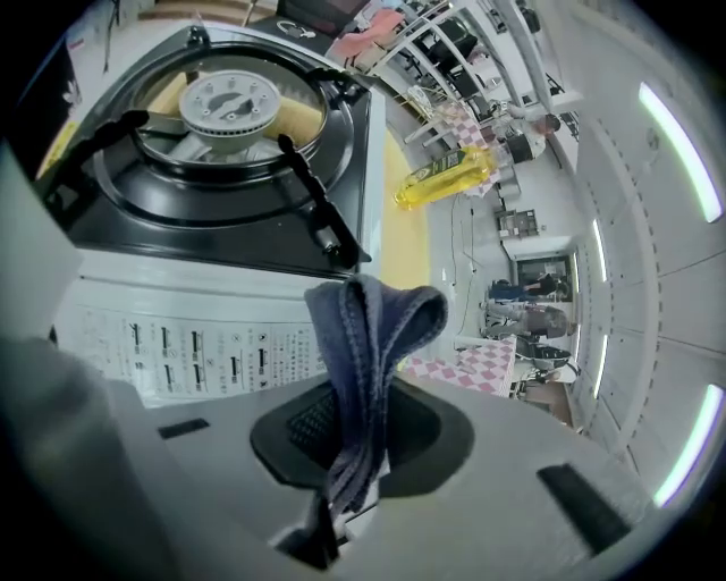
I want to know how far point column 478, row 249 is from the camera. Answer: 2.9 m
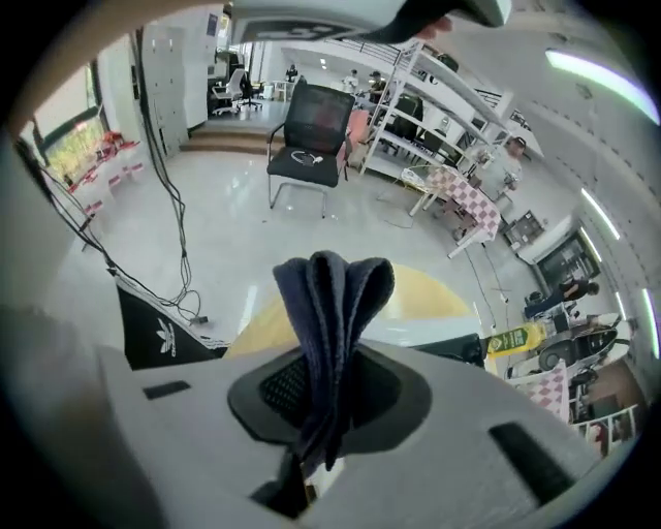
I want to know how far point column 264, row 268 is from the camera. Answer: 1.0 m
